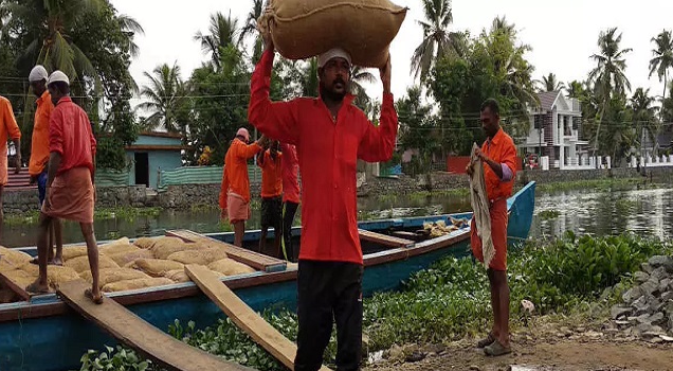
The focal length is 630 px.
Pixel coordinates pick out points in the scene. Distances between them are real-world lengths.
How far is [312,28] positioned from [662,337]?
4.02 metres

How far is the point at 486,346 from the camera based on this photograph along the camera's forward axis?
4999 millimetres

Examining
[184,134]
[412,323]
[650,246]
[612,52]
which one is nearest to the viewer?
[412,323]

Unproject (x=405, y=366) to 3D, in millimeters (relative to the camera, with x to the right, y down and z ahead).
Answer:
(530, 1378, 4750)

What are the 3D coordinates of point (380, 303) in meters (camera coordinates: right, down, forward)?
(0.48, 1.29, 6.82)

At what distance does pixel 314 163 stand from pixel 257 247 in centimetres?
608

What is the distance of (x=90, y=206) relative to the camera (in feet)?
17.3

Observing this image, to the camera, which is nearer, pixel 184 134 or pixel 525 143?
pixel 184 134

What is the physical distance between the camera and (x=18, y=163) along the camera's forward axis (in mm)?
7333

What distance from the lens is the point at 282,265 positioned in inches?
244

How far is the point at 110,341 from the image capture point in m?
5.17

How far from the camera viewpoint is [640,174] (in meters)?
50.1

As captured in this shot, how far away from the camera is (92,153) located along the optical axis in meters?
5.73

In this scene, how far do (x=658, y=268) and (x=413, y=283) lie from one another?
111 inches

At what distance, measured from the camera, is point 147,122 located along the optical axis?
34.6 meters

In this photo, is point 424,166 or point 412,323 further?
point 424,166

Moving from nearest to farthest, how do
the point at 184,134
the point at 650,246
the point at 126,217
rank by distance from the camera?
1. the point at 650,246
2. the point at 126,217
3. the point at 184,134

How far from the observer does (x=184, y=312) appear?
219 inches

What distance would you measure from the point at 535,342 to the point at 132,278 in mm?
3575

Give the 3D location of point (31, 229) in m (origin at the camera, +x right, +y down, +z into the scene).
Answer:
(-9.19, 1.33, 19.39)

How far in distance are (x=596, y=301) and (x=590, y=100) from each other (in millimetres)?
52896

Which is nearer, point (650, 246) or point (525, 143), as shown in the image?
point (650, 246)

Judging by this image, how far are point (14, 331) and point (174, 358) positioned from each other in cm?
132
